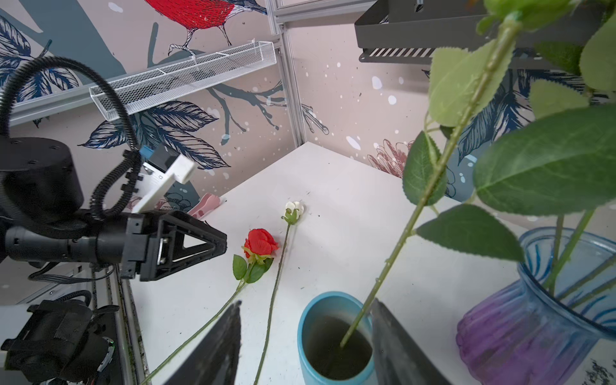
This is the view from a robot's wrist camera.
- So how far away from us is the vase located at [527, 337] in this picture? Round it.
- 23 centimetres
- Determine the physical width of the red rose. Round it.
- 7 centimetres
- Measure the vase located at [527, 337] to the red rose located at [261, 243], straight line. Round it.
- 43 centimetres
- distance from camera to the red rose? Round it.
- 49 centimetres
